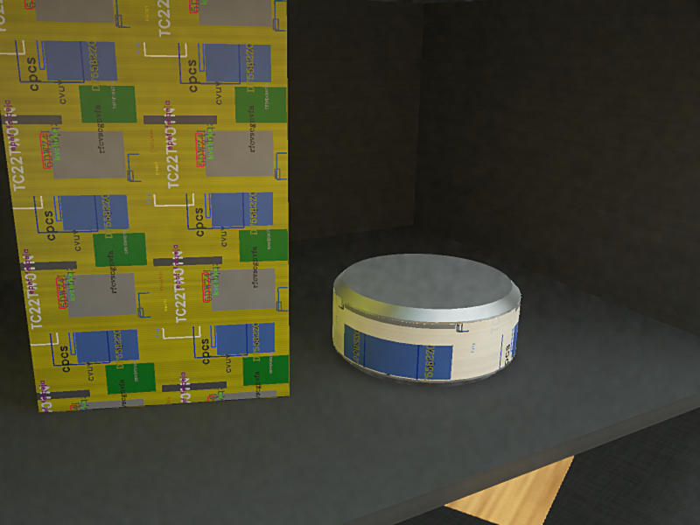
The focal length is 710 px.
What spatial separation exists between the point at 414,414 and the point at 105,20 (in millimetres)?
179

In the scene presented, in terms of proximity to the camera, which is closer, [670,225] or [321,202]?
[670,225]

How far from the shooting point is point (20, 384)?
0.291 m

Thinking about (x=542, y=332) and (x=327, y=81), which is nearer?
(x=542, y=332)

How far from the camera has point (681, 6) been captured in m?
0.337

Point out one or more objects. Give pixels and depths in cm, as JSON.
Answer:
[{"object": "can", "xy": [425, 318], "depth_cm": 28.4}]

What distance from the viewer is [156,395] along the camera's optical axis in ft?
0.902

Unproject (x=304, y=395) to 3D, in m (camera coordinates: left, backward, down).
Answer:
(0.019, -0.288, 0.054)

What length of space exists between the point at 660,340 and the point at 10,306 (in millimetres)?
334

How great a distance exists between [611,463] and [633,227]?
161 millimetres

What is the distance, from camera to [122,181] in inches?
9.77

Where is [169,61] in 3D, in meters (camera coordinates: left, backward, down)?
(0.061, -0.239, -0.068)

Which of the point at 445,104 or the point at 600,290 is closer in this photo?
the point at 600,290

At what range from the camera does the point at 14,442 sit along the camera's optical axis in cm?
25.0

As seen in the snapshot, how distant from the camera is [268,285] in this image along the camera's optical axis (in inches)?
10.60

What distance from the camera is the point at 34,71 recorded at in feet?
0.763

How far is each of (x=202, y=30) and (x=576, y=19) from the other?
0.240m

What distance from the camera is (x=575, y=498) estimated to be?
0.239 m
